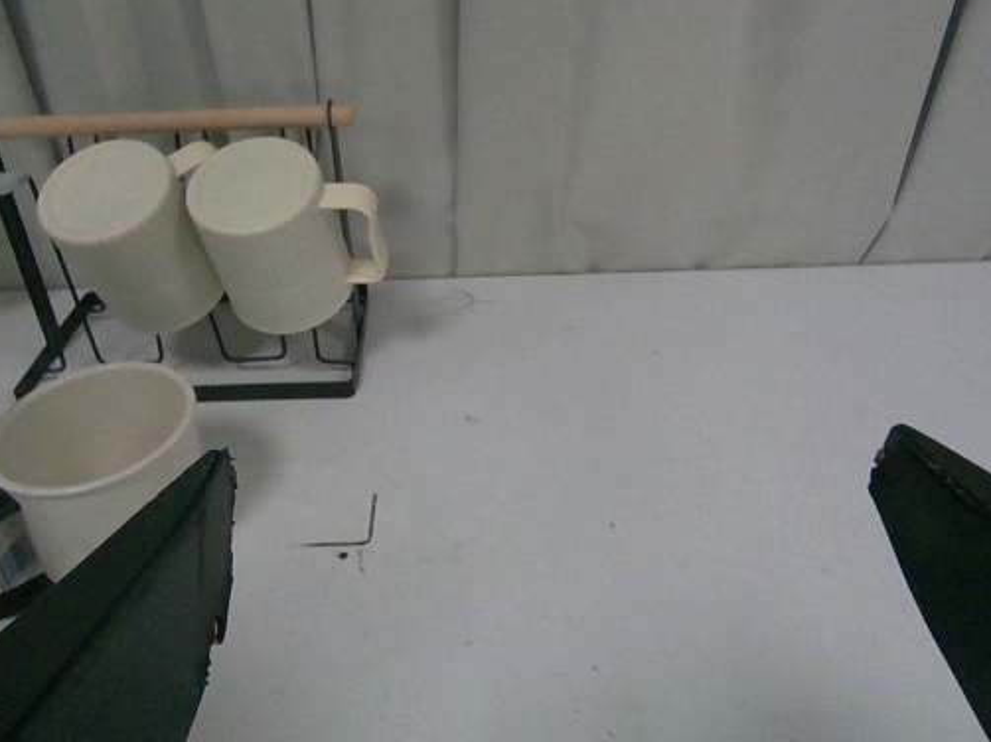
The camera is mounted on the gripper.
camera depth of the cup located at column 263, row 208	43 centimeters
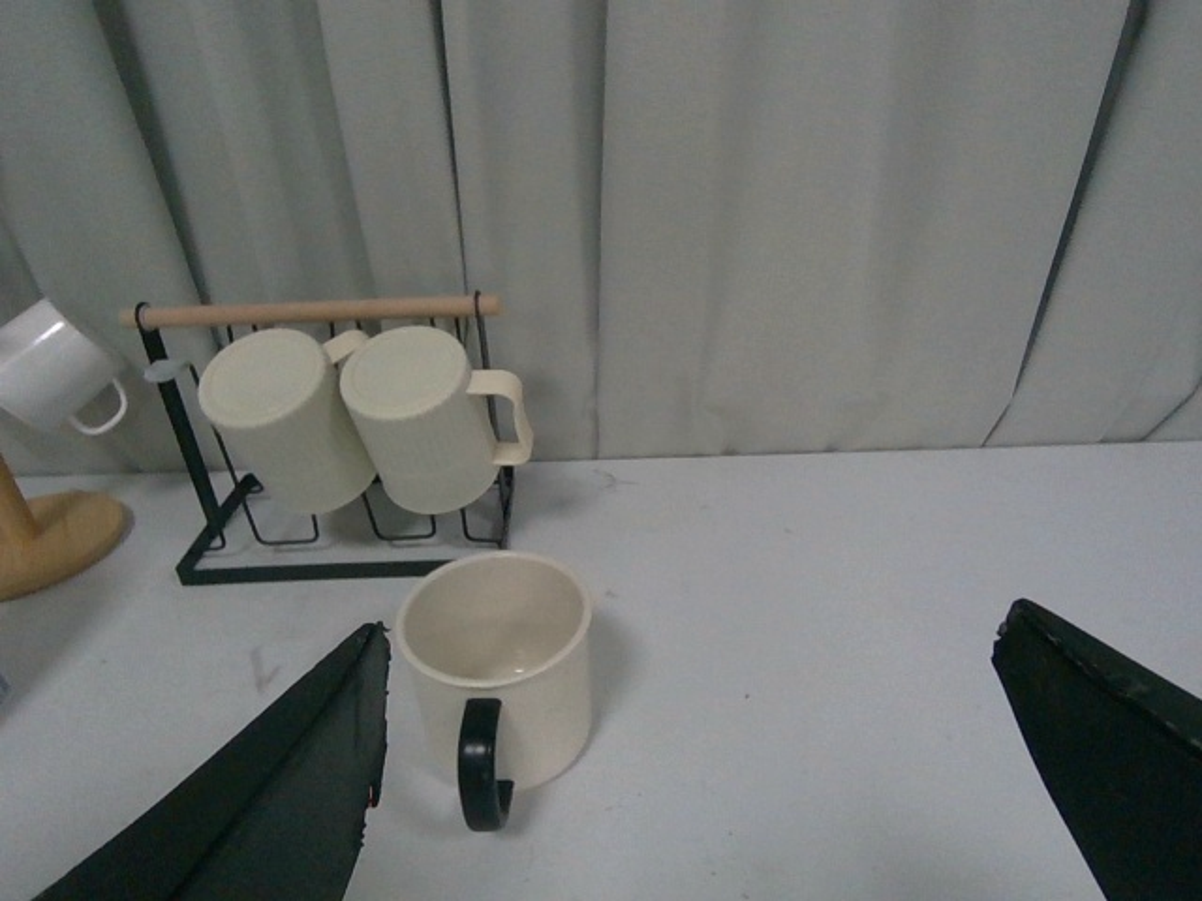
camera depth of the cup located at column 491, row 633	43 centimeters
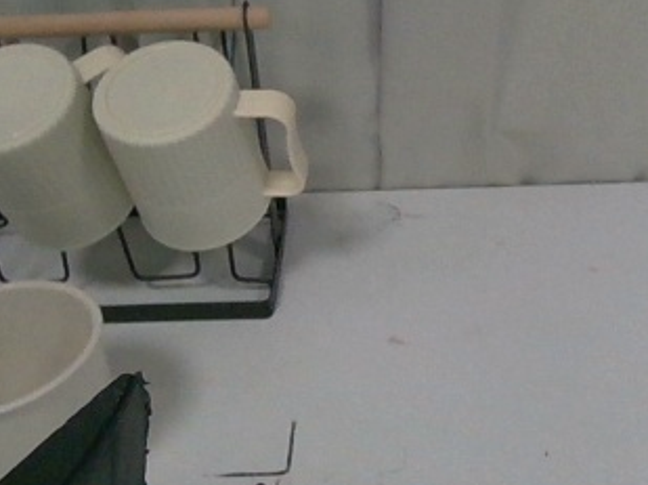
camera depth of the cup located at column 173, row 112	43 centimeters
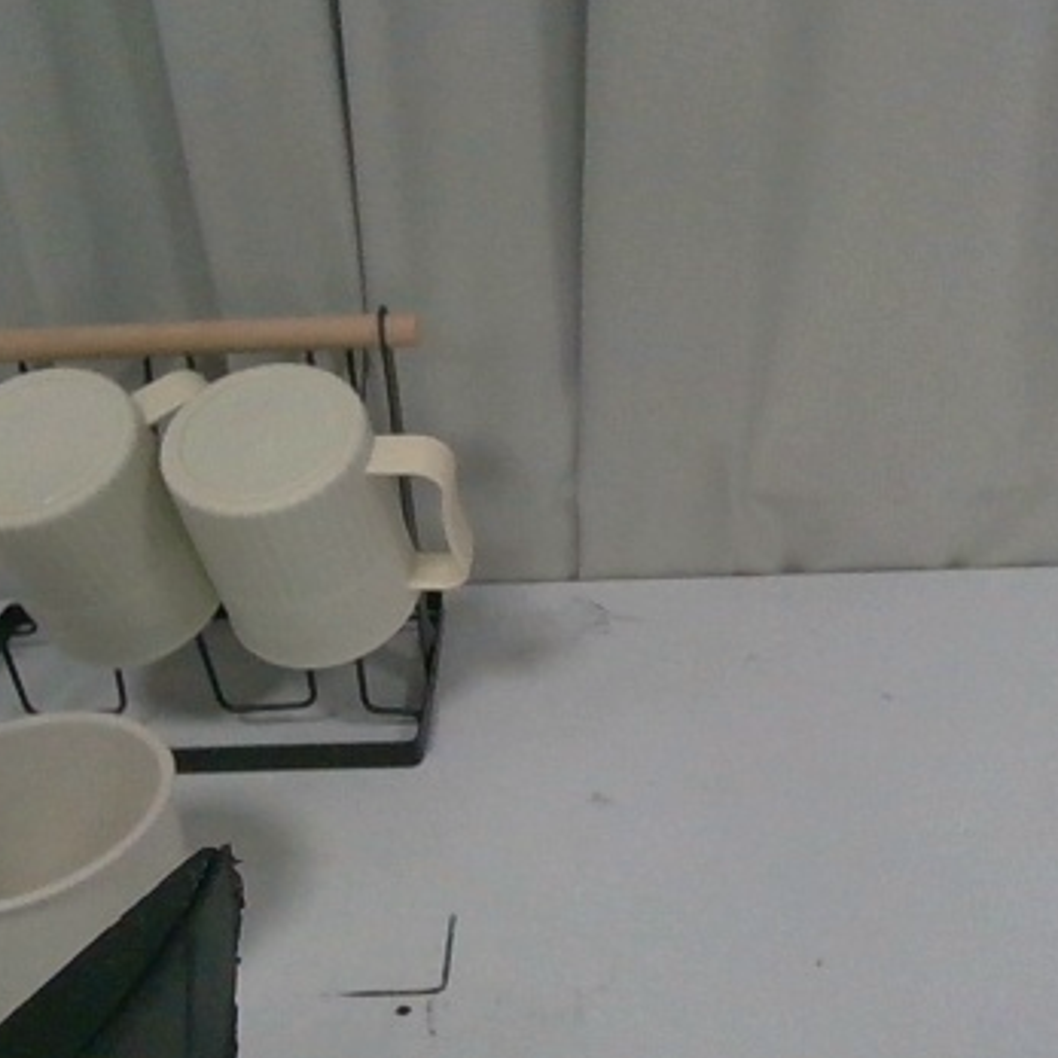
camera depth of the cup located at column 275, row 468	43 centimeters
